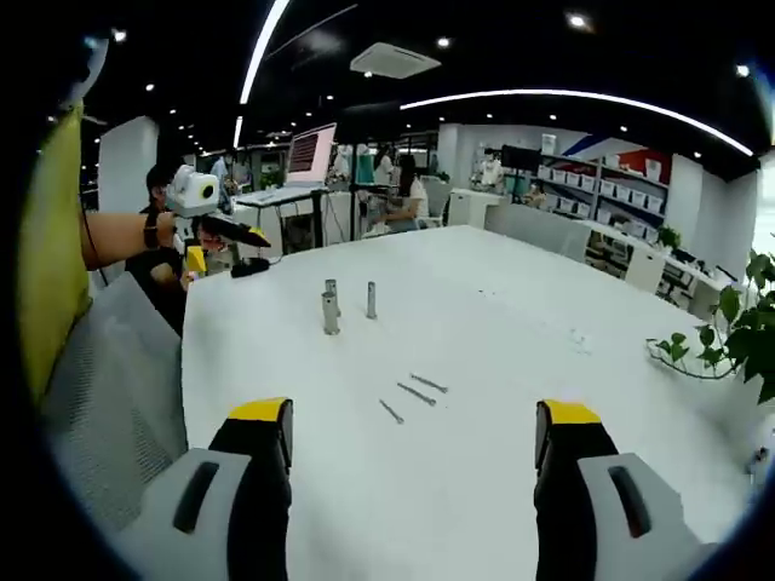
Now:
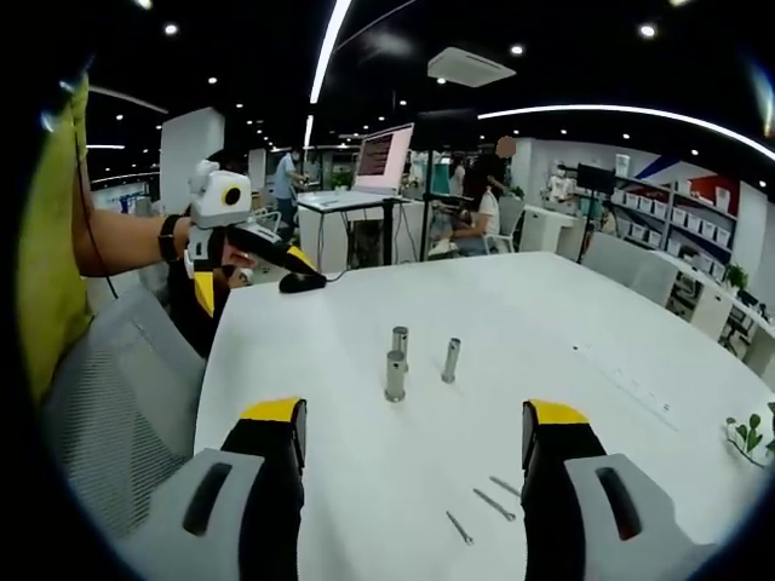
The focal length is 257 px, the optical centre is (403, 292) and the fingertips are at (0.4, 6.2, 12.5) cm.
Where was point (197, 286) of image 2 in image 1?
[192, 258]
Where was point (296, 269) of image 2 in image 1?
[258, 243]
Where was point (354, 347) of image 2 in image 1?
[300, 312]
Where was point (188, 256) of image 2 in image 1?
[179, 237]
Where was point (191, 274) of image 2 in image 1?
[182, 250]
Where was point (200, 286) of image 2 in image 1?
[195, 257]
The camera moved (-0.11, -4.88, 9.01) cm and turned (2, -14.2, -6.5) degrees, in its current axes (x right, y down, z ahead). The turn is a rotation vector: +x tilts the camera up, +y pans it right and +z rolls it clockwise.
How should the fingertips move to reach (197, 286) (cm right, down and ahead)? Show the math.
Match in image 1: (192, 258)
Lens distortion: too large to triangulate
Depth by eye ≈ 20.0 cm
Right of the camera ≈ -20.9 cm
Down from the camera ≈ -0.7 cm
From the fingertips = (right, down, depth) - fingertips = (-20.9, -0.7, 20.0) - (0.4, 6.2, 12.5) = (-21.3, -6.9, 7.5) cm
Would the fingertips close on that exact spot? no
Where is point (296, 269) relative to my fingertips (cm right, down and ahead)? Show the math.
Match in image 1: (258, 243)
Lens distortion: too large to triangulate
Depth by eye ≈ 31.2 cm
Right of the camera ≈ -13.9 cm
Down from the camera ≈ -3.1 cm
From the fingertips = (right, down, depth) - fingertips = (-13.9, -3.1, 31.2) - (0.4, 6.2, 12.5) = (-14.3, -9.3, 18.7) cm
Would the fingertips close on that exact spot? no
